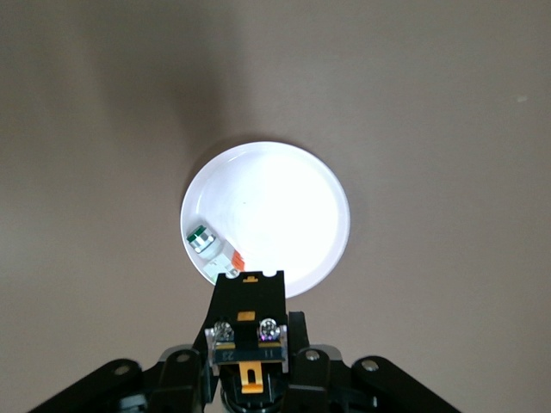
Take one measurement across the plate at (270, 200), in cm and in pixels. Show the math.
Actual size: about 18.4 cm
Edge pixels: (183, 201), (348, 231)
Size in the image = sqrt((348 - 183)^2 + (231 - 201)^2) = 168 px
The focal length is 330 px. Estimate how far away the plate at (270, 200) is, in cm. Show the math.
Depth = focal length * actual size / size in the image = 330 * 18.4 / 168 = 36.1 cm
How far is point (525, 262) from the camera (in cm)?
41.4
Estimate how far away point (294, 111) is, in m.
0.351
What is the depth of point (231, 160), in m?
0.354
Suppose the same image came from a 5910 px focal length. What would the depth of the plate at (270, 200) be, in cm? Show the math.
Depth = focal length * actual size / size in the image = 5910 * 18.4 / 168 = 647.3 cm
